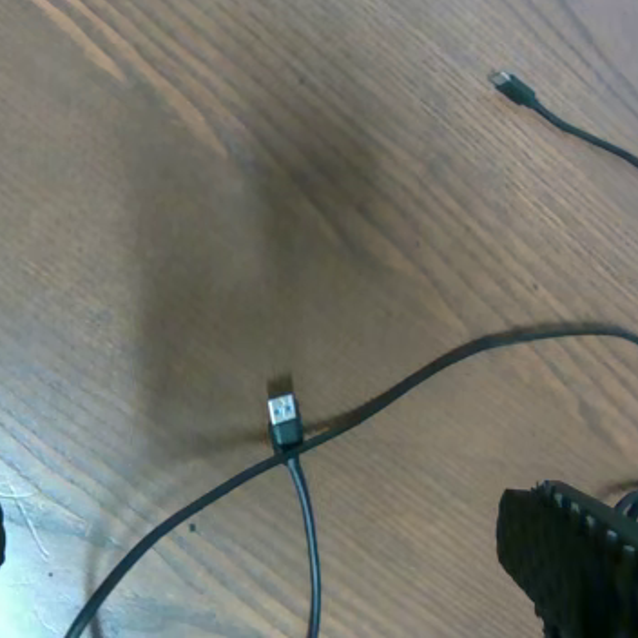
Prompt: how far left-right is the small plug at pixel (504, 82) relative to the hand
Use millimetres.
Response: right 153 millimetres

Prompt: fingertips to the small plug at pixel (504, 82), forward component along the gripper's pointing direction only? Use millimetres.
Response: 305 millimetres

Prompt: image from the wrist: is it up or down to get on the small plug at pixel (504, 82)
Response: up

